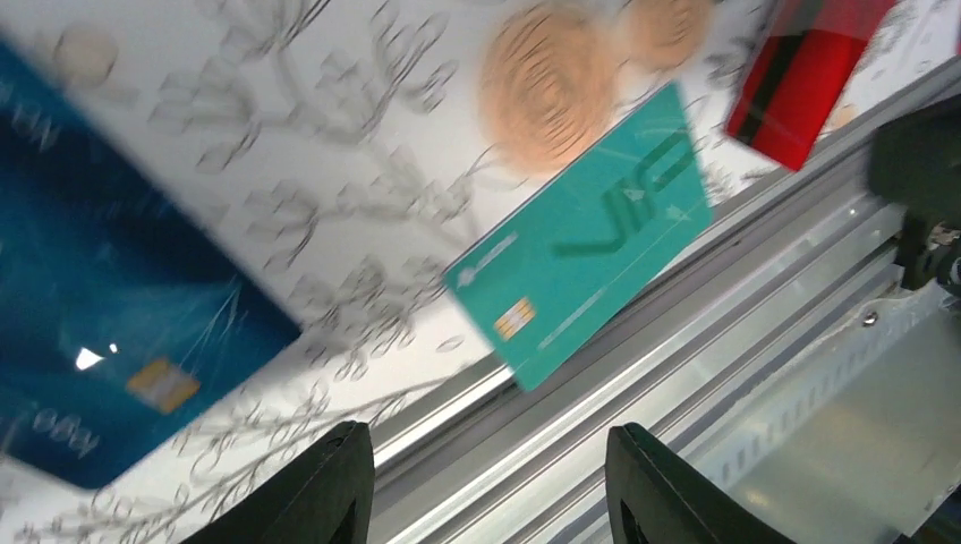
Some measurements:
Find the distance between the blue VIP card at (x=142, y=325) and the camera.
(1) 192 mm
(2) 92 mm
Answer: 2
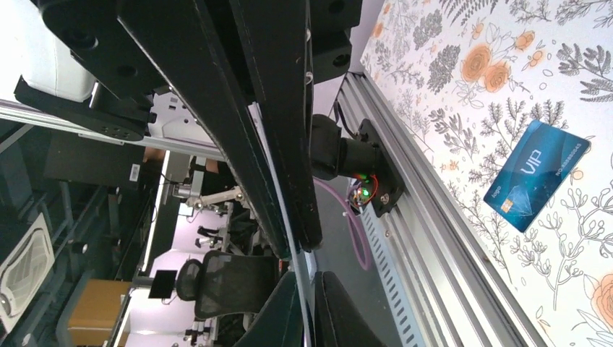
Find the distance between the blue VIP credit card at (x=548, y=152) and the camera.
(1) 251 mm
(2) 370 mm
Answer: 1
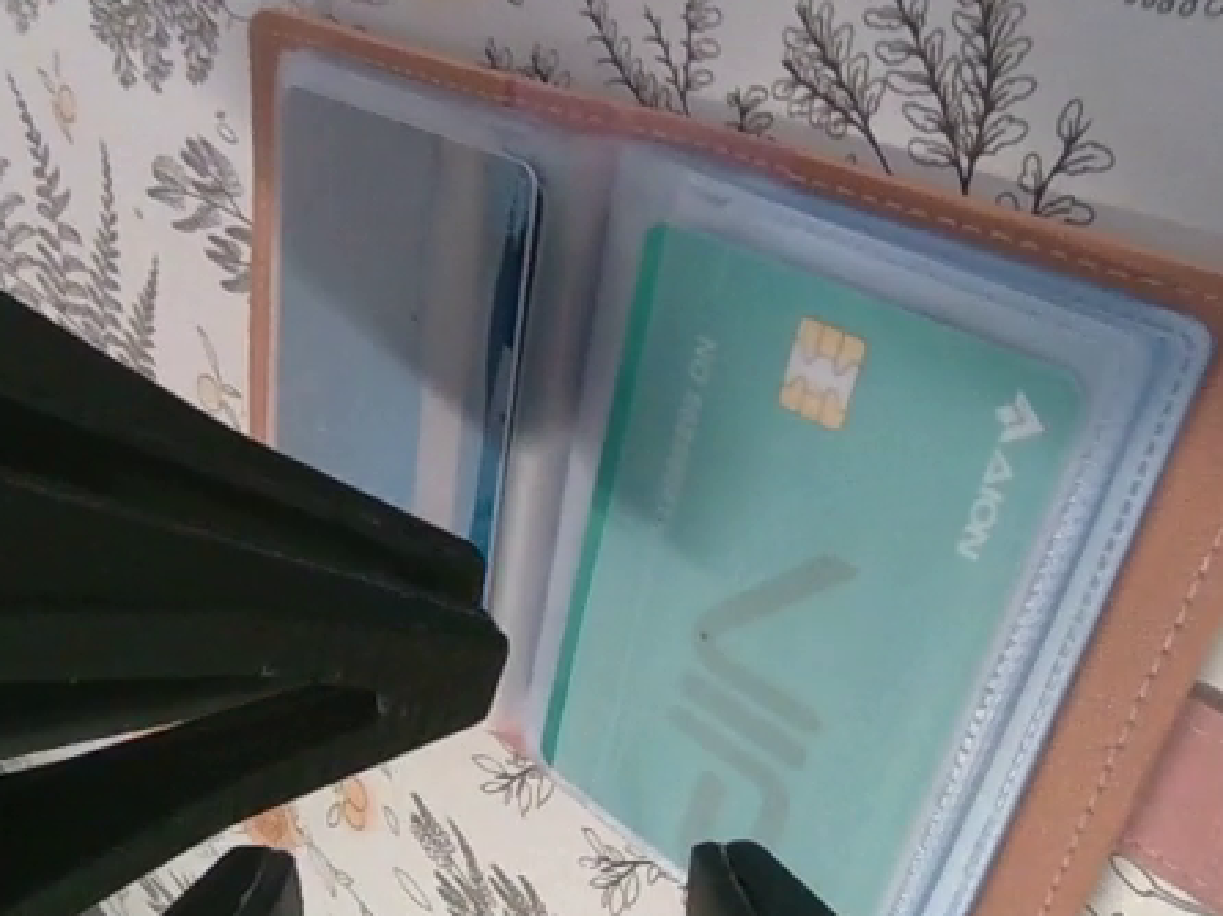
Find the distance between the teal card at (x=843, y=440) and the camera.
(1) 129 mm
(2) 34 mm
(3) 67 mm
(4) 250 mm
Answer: 1
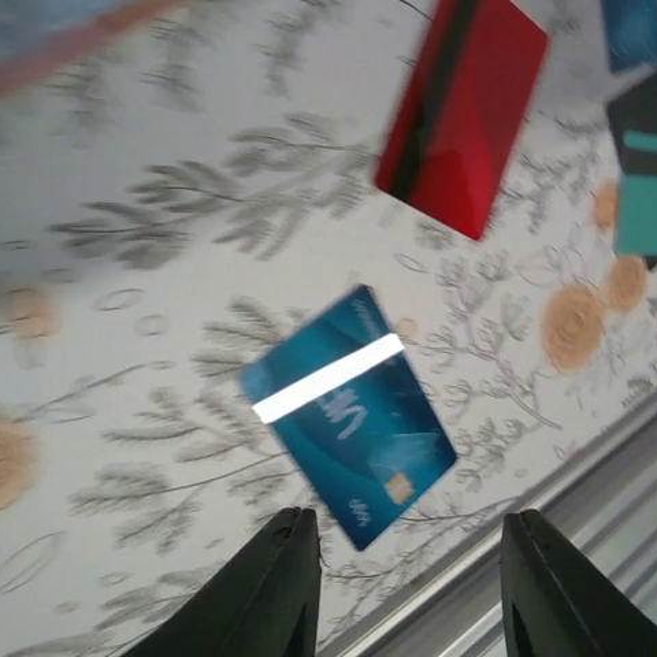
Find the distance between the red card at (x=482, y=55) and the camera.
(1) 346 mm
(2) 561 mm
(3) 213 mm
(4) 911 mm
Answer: 3
